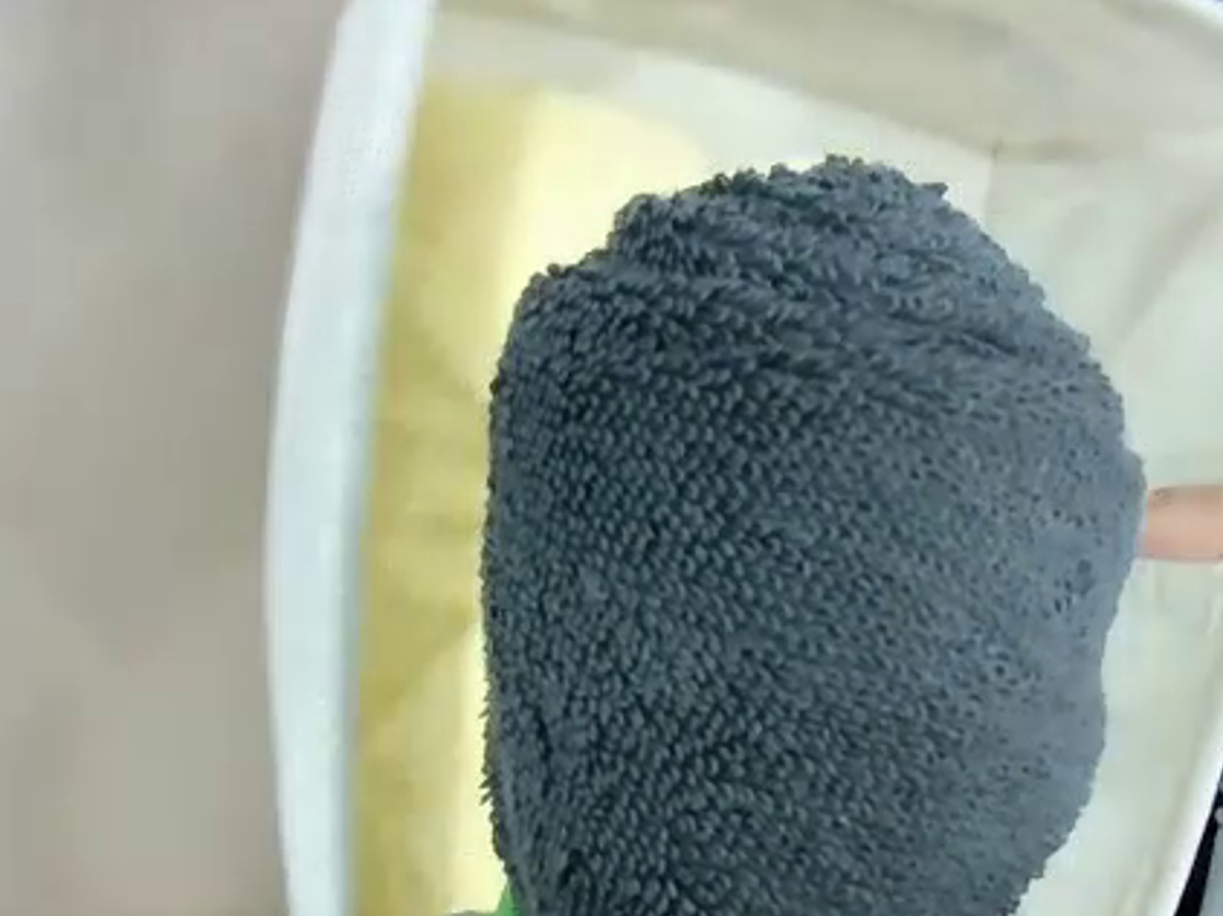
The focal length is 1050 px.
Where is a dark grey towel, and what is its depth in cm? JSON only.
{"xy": [789, 723], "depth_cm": 9.3}
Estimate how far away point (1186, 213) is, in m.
0.265
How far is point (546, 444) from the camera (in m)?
0.098
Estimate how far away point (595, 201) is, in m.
0.282
